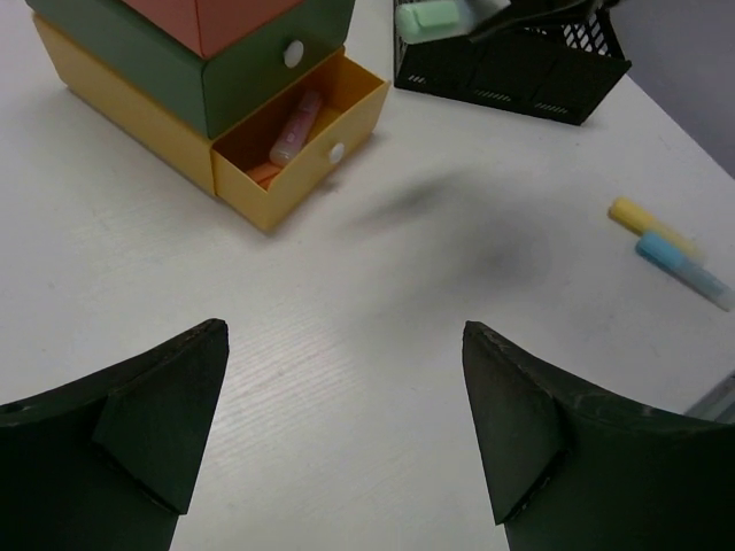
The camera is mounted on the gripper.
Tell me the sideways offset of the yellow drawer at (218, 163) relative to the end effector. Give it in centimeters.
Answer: Left 11.2 centimetres
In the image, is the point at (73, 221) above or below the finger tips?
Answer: Above
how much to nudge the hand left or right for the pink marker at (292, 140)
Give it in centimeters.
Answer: Left 5.9 centimetres
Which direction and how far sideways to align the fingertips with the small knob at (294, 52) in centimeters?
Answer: Left 4.8 centimetres
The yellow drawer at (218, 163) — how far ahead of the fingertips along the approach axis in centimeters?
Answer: 22.7 centimetres
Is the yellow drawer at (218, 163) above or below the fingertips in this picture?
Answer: Above
